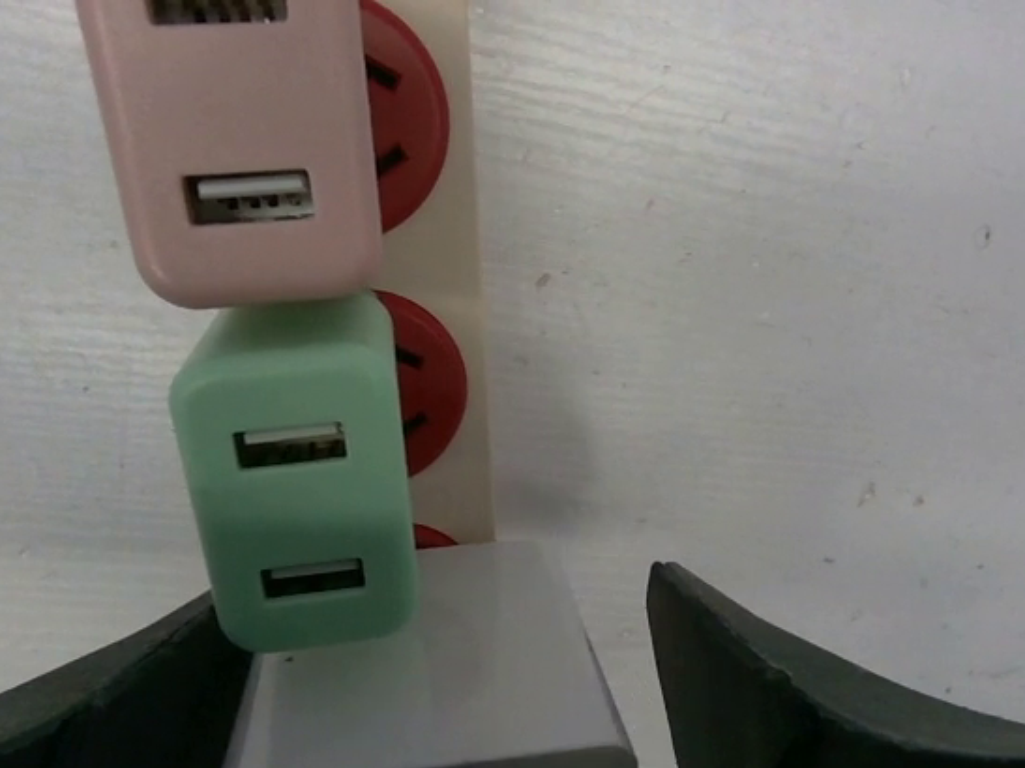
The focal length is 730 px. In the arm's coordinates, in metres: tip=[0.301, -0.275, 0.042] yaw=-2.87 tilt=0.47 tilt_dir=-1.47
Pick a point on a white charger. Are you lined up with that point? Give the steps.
White charger: at (428, 748)
Going straight down, the gripper lands at: (462, 576)
Gap right in the image ≈ -0.006 m
Gap up in the image ≈ 0.007 m, ignoring height (the point only appears below the landing spot because of the viewpoint)
Image right, in the arm's axes = (cos(yaw), sin(yaw)) = (cos(-2.87), sin(-2.87)) = (-0.963, -0.268)
Image up, in the arm's axes = (-sin(yaw), cos(yaw)) = (0.268, -0.963)
Move = gap right × image right + gap up × image up = -0.006 × (-0.963, -0.268) + 0.007 × (0.268, -0.963) = (0.008, -0.005) m
Target = tip + move = (0.301, -0.275) + (0.008, -0.005) = (0.309, -0.280) m
Distance to move = √(0.008² + (-0.005)²) = 0.009 m
Lined up (within 0.02 m)? 0.009 < 0.02, so yes
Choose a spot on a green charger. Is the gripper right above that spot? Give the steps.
Green charger: at (295, 480)
Going straight down, the gripper lands at: (462, 576)
Gap right in the image ≈ -0.021 m
Gap up in the image ≈ 0.042 m
Image right, in the arm's axes = (cos(yaw), sin(yaw)) = (cos(-2.87), sin(-2.87)) = (-0.963, -0.268)
Image up, in the arm's axes = (-sin(yaw), cos(yaw)) = (0.268, -0.963)
Move = gap right × image right + gap up × image up = -0.021 × (-0.963, -0.268) + 0.042 × (0.268, -0.963) = (0.031, -0.035) m
Target = tip + move = (0.301, -0.275) + (0.031, -0.035) = (0.332, -0.310) m
Distance to move = √(0.031² + (-0.035)²) = 0.047 m
Lined up (within 0.02 m)? 0.047 ≥ 0.02, so no
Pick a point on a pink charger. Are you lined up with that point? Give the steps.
Pink charger: at (237, 150)
Going straight down, the gripper lands at: (462, 576)
Gap right in the image ≈ -0.024 m
Gap up in the image ≈ 0.078 m
Image right, in the arm's axes = (cos(yaw), sin(yaw)) = (cos(-2.87), sin(-2.87)) = (-0.963, -0.268)
Image up, in the arm's axes = (-sin(yaw), cos(yaw)) = (0.268, -0.963)
Move = gap right × image right + gap up × image up = -0.024 × (-0.963, -0.268) + 0.078 × (0.268, -0.963) = (0.044, -0.069) m
Target = tip + move = (0.301, -0.275) + (0.044, -0.069) = (0.345, -0.344) m
Distance to move = √(0.044² + (-0.069)²) = 0.082 m
Lined up (within 0.02 m)? 0.082 ≥ 0.02, so no
